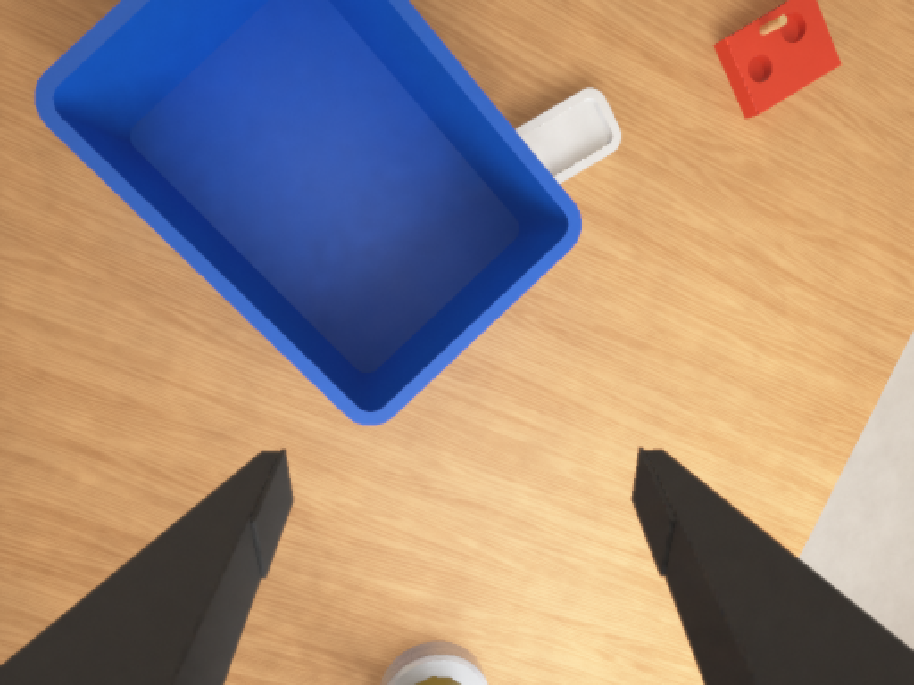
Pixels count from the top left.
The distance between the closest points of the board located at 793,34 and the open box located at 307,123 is 19 centimeters.
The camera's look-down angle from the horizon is 77 degrees.
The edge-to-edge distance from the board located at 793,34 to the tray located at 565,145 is 10 centimeters.
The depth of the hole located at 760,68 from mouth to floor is 1 centimeter.
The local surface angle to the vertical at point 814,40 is 89 degrees.
